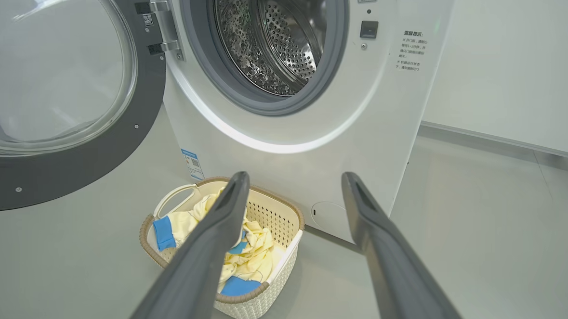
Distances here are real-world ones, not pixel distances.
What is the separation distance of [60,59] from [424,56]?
54.9 cm

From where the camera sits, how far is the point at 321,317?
1.418 feet

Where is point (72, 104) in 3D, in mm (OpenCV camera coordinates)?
(-371, -97, 407)

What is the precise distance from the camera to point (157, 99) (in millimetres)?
516

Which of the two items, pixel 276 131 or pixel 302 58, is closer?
pixel 276 131

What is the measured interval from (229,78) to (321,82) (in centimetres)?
21.7

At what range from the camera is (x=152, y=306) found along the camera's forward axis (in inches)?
2.06

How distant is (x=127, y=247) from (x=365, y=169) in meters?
0.608

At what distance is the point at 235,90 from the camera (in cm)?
50.0

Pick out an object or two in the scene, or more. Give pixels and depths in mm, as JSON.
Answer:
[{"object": "small blue sticker", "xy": [192, 163], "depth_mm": 686}, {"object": "grey gasket", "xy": [334, 57], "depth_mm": 369}, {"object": "steel drum", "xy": [276, 42], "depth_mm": 762}, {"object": "metal hinge", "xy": [163, 27], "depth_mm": 476}, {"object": "pale wall", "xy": [508, 57], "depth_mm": 701}]

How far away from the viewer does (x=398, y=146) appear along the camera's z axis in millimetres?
368

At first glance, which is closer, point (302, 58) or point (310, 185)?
point (310, 185)

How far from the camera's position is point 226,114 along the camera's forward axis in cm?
54.1

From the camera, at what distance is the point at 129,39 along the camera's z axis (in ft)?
1.465

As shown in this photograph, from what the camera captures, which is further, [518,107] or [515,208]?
[518,107]

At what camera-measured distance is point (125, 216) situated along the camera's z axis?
670 mm

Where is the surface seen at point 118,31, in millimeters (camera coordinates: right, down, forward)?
(-301, -231, 431)

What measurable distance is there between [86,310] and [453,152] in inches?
47.31
